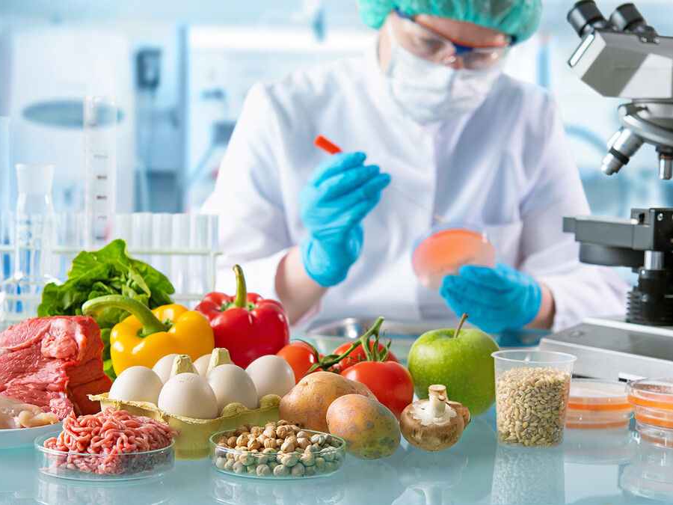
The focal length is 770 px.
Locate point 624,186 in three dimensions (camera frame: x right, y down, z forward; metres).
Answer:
(1.26, -0.29, 3.32)

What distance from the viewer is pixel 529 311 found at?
5.49 feet

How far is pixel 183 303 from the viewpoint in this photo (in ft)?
4.15

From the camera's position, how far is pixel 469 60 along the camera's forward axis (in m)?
1.82

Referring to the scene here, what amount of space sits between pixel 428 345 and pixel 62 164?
2.52m

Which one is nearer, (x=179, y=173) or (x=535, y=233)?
(x=535, y=233)

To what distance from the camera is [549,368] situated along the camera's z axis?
0.82m

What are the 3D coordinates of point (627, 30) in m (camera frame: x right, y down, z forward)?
(0.44, -0.33, 1.13)

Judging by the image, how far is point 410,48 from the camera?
1.86 metres

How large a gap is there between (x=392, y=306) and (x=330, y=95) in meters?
0.63

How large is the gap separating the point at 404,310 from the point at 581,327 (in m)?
0.93

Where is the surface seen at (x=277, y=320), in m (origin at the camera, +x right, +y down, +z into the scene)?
(-0.08, 0.09, 1.04)

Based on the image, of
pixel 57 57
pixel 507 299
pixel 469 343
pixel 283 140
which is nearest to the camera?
pixel 469 343

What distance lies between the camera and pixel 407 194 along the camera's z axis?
2118 millimetres

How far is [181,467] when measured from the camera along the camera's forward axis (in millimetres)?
739

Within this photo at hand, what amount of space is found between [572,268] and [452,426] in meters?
1.41

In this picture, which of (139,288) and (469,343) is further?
(139,288)

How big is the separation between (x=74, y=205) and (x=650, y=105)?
253cm

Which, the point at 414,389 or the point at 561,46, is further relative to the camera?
the point at 561,46

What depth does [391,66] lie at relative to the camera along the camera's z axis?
6.33 feet

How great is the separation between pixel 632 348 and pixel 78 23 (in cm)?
277

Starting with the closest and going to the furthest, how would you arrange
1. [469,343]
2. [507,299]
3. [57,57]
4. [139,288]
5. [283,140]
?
[469,343] < [139,288] < [507,299] < [283,140] < [57,57]

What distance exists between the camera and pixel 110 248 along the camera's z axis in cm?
109
